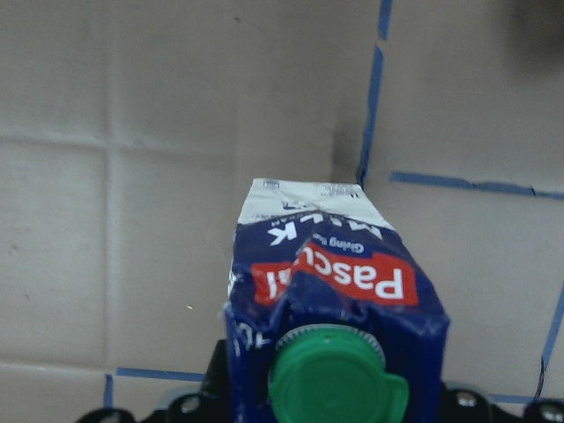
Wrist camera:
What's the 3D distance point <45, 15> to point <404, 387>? Around 39.8 centimetres.
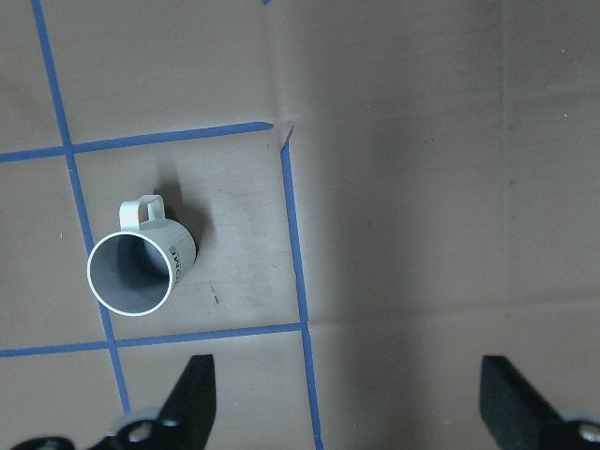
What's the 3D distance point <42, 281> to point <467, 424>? Around 54.9 centimetres.
